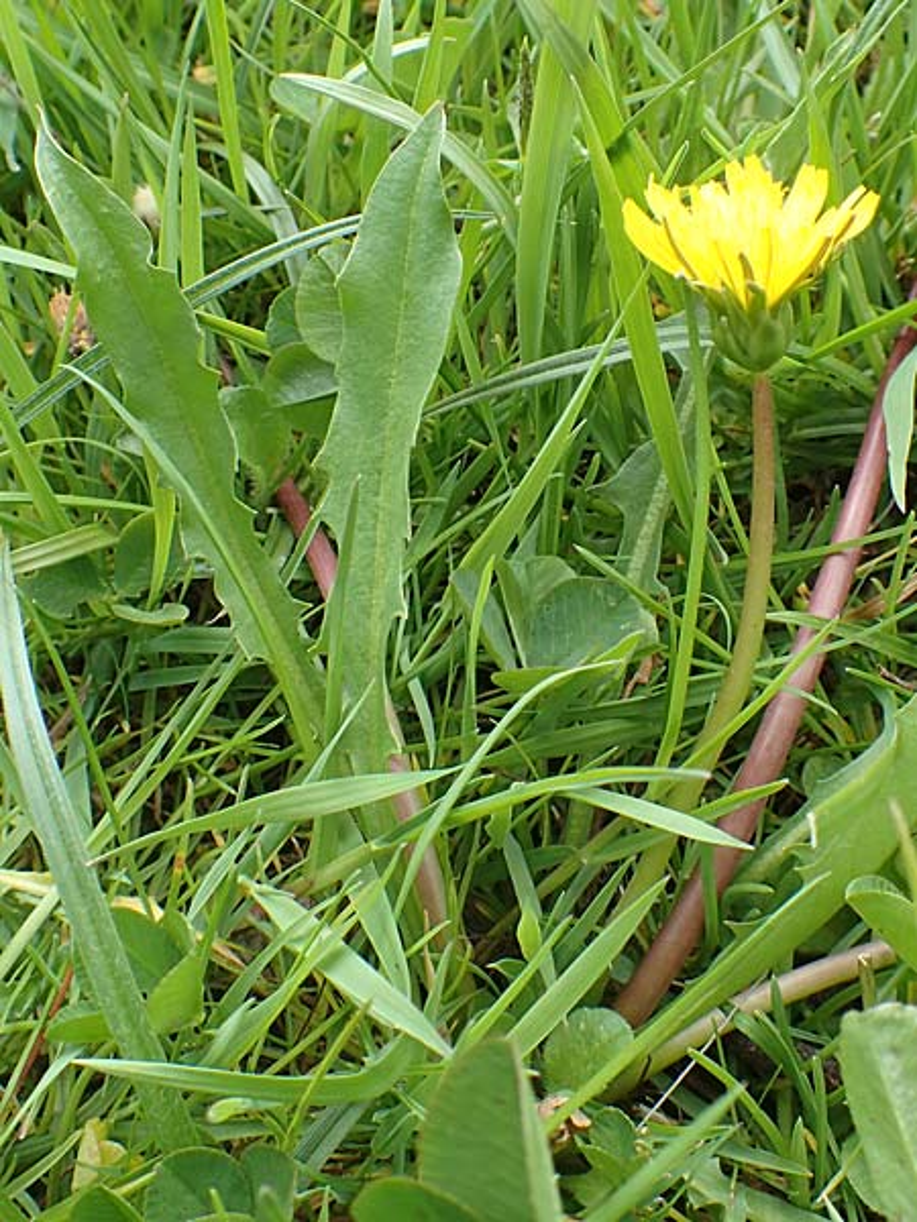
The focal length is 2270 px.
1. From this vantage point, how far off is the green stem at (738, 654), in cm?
27.2 cm
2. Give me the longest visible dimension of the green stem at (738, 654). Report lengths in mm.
77 mm
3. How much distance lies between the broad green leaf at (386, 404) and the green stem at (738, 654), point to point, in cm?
5.3 cm
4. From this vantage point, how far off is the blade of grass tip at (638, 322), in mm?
281 mm
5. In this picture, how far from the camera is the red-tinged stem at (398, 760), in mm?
282 mm
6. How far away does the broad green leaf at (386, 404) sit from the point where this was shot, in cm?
27.8 cm
